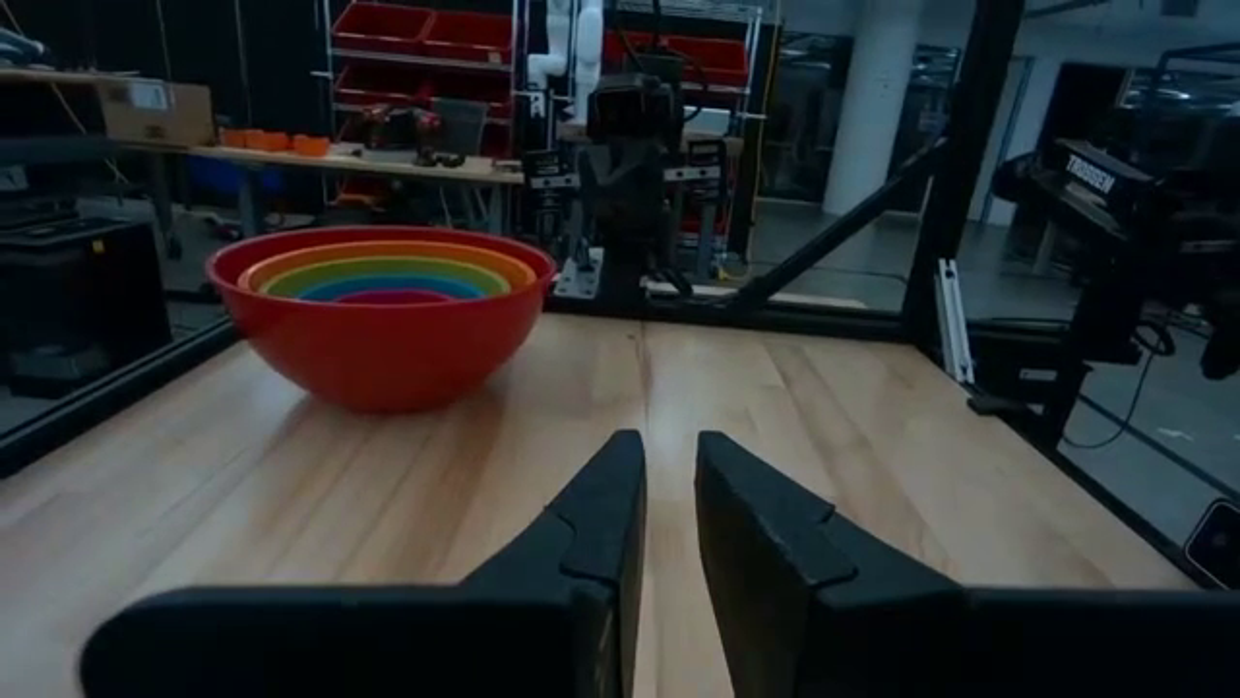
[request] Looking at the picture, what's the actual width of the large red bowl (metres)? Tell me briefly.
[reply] 0.205 m, roughly.
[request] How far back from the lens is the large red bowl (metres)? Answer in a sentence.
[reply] Its depth is about 0.411 m.
